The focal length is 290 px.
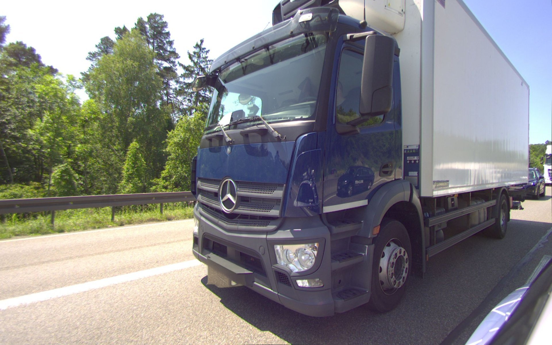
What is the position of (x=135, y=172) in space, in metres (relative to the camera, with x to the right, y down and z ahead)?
(-8.87, 0.23, 18.48)

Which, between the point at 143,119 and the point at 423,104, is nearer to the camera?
the point at 423,104

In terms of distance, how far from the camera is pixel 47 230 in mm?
6883

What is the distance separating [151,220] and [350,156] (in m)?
7.41

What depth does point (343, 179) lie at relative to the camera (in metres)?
2.57

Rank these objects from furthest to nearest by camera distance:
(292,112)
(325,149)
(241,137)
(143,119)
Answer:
(143,119), (241,137), (292,112), (325,149)

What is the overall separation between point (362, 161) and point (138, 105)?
86.4 ft

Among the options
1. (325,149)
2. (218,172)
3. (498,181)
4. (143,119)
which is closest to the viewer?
(325,149)

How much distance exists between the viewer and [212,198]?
355 cm

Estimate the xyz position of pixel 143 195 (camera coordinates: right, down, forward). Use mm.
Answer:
(-3684, 735, 8177)

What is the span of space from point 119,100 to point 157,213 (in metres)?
21.6

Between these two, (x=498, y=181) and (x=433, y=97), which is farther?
(x=498, y=181)

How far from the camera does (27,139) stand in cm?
2000

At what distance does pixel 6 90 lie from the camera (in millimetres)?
22298

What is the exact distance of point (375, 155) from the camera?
9.47 ft

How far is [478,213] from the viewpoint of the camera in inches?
206

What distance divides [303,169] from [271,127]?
0.62m

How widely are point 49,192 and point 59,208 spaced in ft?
39.7

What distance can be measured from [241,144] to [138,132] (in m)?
24.0

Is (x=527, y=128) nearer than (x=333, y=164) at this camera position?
No

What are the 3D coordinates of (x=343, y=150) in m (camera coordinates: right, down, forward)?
(0.64, -0.16, 2.56)

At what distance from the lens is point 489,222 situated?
17.9ft

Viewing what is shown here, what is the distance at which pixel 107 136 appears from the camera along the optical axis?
2676 centimetres
